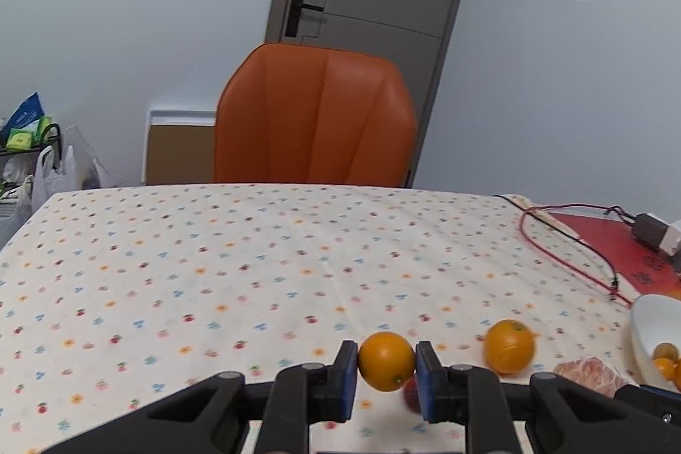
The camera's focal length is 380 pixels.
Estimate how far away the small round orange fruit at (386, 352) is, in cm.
14.3
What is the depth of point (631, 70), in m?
0.84
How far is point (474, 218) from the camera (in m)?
0.50
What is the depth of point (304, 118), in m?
0.90
